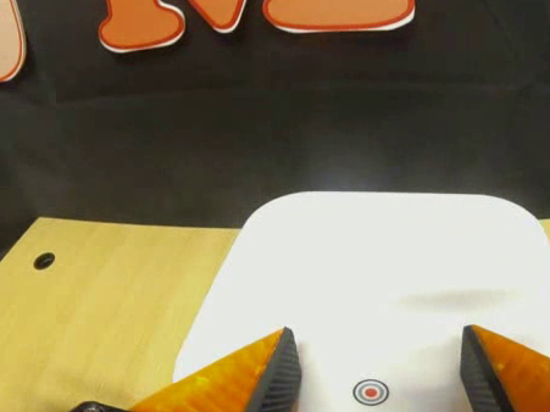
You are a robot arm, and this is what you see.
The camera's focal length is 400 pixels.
Ranking point x=237, y=402 and point x=118, y=229 by distance from the camera, which comes out farther? Answer: Point x=118, y=229.
Straight-line distance, point x=300, y=100 to point x=301, y=159? No need to be exact. Say it as you would aloud. Answer: Three inches.
Tell me how far into the scene point x=301, y=159 sits, measured from the camera. No need to be exact. Say it as you would aloud. Answer: Seventeen inches.
